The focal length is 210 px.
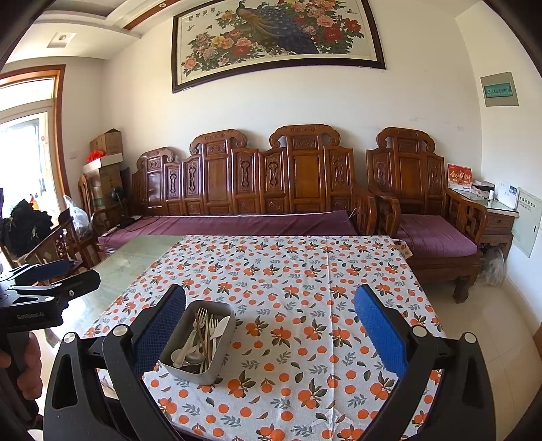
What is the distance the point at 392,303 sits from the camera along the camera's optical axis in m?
0.47

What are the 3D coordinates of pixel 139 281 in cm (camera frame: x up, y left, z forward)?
(-19.9, 49.2, 66.1)

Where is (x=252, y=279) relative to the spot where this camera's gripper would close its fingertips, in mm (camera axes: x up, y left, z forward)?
(-125, 58, 522)

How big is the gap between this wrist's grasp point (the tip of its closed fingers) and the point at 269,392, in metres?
0.32

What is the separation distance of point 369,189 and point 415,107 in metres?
0.87

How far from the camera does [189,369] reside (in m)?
0.33

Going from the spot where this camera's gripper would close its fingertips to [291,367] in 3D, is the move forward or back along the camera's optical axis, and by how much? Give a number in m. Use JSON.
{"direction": "forward", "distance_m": 0.227}

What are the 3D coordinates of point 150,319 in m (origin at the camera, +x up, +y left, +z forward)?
(-0.041, 0.054, 0.078)

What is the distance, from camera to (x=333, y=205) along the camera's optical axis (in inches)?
57.21

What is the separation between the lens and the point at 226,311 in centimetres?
48.9

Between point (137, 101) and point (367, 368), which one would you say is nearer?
point (367, 368)

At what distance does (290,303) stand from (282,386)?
247 millimetres

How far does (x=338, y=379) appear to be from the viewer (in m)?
0.31

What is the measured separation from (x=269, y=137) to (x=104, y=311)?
1.51 meters

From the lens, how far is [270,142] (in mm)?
1475

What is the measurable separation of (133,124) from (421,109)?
8.870 ft

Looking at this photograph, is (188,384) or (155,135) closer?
(188,384)

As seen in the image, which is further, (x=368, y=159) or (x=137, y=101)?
(x=137, y=101)

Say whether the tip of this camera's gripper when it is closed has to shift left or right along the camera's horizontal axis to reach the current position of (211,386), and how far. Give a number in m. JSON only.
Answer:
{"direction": "left", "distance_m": 0.116}

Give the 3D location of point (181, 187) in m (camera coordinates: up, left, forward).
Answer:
(0.366, 0.779, 1.707)

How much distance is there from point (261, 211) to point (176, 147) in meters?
1.00

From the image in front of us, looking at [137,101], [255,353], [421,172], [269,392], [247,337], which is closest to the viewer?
[269,392]

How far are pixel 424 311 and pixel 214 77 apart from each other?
6.419ft

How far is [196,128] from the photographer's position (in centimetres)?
157.4

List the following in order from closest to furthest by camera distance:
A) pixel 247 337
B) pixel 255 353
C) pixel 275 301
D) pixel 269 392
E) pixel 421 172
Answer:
1. pixel 269 392
2. pixel 255 353
3. pixel 247 337
4. pixel 275 301
5. pixel 421 172

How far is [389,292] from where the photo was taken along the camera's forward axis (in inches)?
20.23

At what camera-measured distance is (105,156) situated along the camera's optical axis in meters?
1.50
